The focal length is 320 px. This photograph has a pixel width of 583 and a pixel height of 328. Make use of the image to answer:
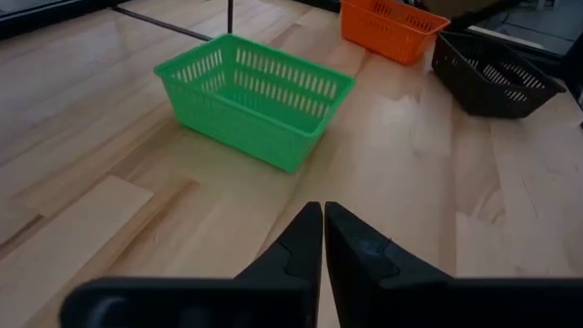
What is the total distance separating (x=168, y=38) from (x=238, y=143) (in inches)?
10.21

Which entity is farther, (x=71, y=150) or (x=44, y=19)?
(x=44, y=19)

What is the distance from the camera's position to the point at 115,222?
0.754 ft

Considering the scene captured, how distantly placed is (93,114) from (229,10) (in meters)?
0.222

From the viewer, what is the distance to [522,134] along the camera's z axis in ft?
1.327

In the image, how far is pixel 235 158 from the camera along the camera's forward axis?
0.294 m

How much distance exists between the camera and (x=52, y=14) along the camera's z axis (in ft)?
1.412

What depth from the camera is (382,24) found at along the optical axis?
485mm

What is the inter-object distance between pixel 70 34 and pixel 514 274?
55.9 centimetres

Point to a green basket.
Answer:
(255, 99)

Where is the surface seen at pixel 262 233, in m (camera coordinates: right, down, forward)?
(-0.022, 0.052, 0.241)

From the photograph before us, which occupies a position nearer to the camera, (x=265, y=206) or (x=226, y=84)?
(x=265, y=206)

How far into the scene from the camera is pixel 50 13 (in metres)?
0.429

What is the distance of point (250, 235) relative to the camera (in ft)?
0.783

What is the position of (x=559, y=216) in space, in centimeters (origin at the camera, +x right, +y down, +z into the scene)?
(26.1, 5.1, 30.1)

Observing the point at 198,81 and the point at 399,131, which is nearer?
the point at 198,81

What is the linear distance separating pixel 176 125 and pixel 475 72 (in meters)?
0.363

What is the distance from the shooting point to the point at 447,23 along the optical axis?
51.4 centimetres
